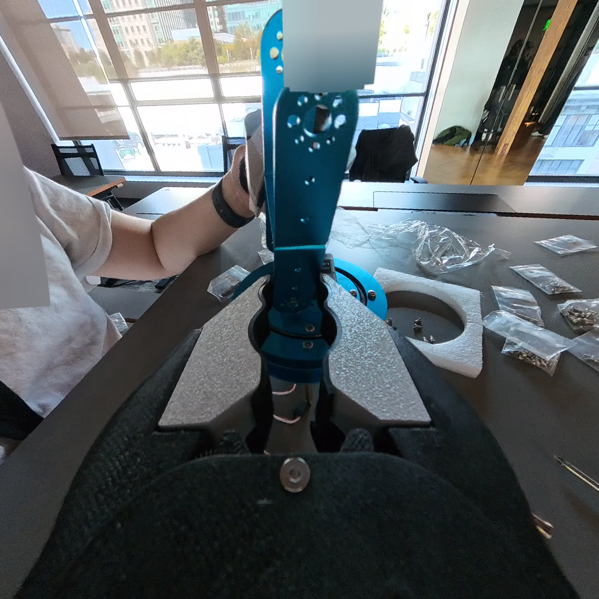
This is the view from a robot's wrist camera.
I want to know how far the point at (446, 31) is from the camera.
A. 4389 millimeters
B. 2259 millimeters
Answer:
B
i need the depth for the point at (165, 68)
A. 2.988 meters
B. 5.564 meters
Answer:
A
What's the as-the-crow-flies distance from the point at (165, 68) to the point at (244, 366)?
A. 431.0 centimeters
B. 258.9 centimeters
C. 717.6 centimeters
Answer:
A
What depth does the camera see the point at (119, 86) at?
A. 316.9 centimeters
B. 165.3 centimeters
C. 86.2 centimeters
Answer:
A
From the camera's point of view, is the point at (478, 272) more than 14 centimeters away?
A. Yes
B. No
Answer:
A
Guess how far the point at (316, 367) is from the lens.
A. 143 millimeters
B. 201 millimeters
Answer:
A
